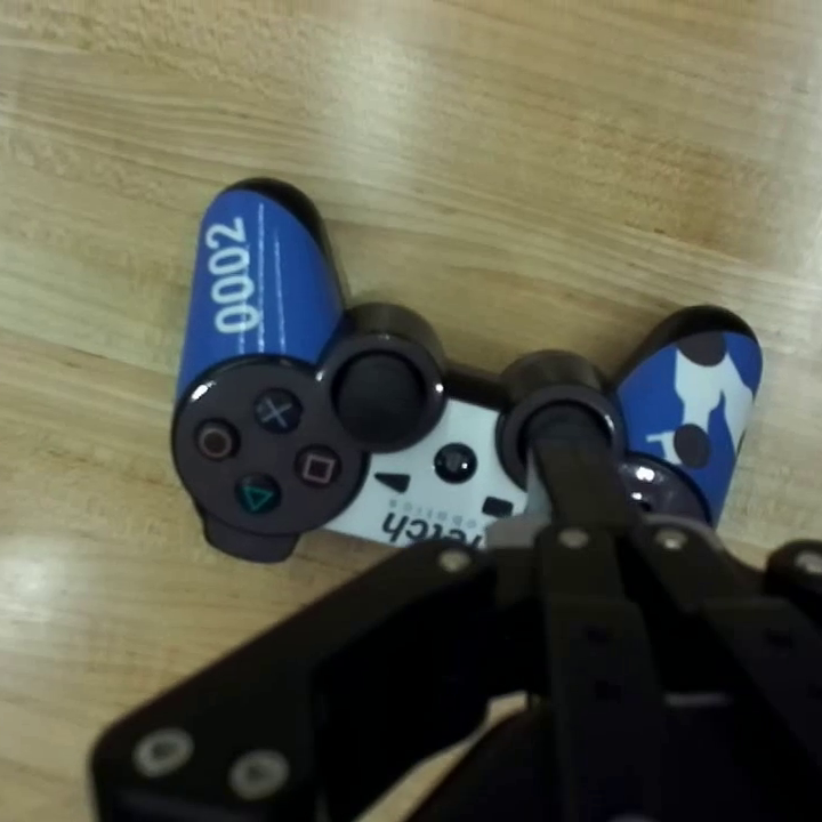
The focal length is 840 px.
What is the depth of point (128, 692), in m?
0.27
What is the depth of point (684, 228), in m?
0.24
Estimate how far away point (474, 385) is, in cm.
20.9
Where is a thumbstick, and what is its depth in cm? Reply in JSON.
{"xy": [380, 397], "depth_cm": 19.8}
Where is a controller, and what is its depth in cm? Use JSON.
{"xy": [345, 435], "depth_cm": 20.2}
